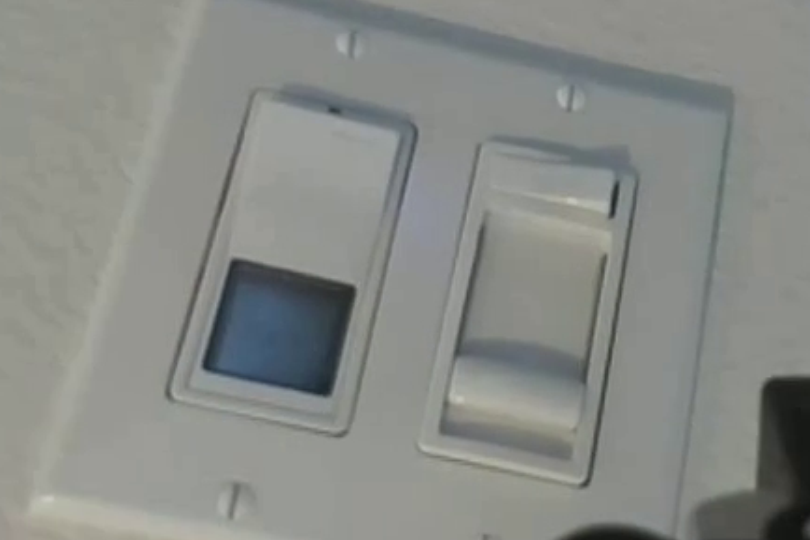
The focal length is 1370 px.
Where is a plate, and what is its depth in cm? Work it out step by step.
Pixel: (422, 262)
Endpoints: (117, 239), (699, 364)
Apparent size = sqrt((699 - 117)^2 + (364 - 239)^2) = 595 px
Real size: about 11.5 cm
Depth = focal length * real size / apparent size = 1370 * 11.5 / 595 = 26.5 cm
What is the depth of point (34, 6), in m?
0.28
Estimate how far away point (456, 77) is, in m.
0.28
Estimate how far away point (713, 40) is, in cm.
30.6
